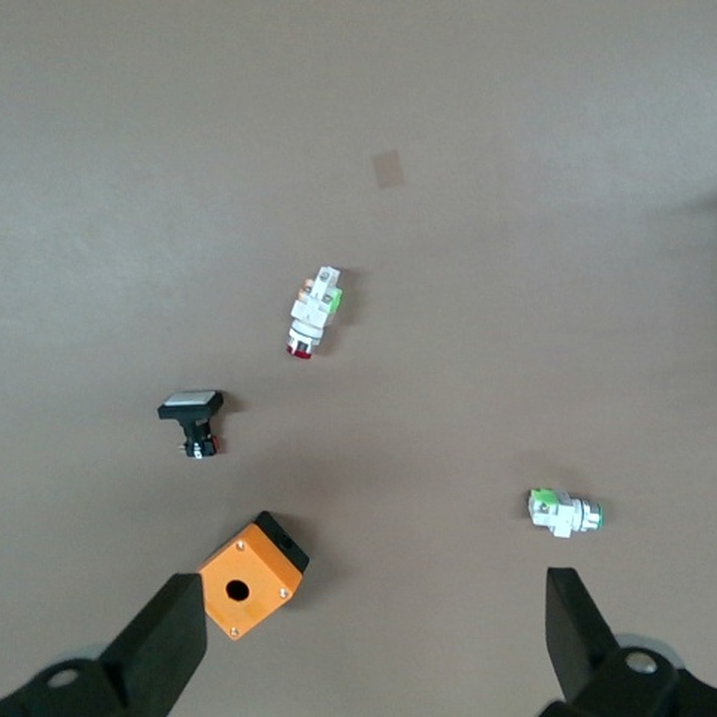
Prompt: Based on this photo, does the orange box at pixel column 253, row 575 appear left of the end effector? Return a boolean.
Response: True

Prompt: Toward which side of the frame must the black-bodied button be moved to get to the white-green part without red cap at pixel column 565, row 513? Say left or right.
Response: Right.

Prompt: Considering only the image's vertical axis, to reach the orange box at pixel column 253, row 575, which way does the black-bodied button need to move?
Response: Down.

